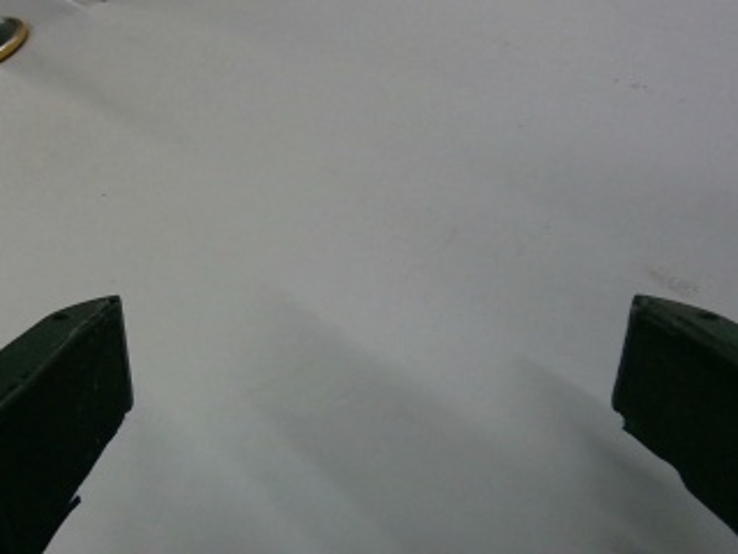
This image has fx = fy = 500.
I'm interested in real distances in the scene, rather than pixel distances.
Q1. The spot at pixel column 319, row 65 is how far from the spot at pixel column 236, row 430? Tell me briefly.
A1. It comes to 146 mm.

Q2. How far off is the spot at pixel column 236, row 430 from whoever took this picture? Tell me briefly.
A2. Somewhere near 125 mm.

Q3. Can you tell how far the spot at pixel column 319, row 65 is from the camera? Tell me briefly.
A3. I'd estimate 201 mm.

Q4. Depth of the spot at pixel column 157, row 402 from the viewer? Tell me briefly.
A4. Estimated at 131 mm.

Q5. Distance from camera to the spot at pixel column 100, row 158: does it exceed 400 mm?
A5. no

